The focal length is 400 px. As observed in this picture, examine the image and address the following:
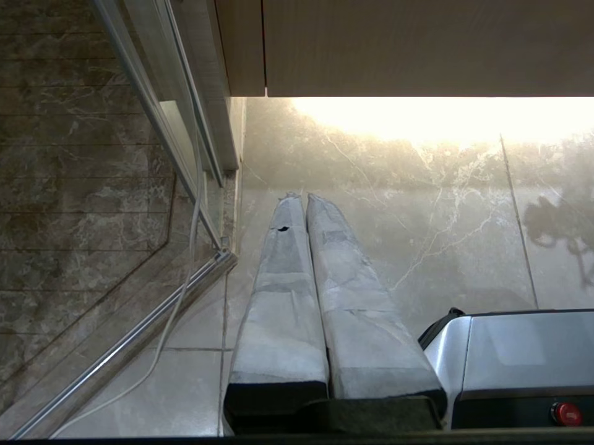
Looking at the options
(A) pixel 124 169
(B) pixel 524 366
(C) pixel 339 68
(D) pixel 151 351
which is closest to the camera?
(B) pixel 524 366

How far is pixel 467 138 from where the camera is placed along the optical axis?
36.02 inches

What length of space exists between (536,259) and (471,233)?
0.130 meters

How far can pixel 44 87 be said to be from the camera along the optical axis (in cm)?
87.6

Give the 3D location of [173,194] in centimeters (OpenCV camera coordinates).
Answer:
(-25.5, -5.6, 81.0)

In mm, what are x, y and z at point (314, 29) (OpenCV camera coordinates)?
(21, -259, 552)

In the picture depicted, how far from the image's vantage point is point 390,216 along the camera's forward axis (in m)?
0.837

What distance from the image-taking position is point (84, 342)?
676 millimetres

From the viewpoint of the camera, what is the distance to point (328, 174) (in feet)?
2.839

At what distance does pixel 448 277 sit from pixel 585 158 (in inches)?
16.59

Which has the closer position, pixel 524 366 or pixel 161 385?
pixel 524 366

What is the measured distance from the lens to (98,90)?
0.881 meters

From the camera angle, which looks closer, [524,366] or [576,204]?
[524,366]

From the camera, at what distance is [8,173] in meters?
0.793

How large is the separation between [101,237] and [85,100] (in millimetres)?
336

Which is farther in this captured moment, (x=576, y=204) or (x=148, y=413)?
(x=576, y=204)

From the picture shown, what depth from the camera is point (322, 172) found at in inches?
34.15

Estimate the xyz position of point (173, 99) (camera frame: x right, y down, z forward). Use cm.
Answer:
(-13.1, -12.9, 41.7)

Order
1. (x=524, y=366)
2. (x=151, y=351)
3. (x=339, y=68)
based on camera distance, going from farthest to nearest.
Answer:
(x=151, y=351) → (x=339, y=68) → (x=524, y=366)

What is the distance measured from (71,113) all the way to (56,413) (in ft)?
1.994

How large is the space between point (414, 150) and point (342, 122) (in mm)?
168

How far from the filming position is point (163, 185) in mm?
817

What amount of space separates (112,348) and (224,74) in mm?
496
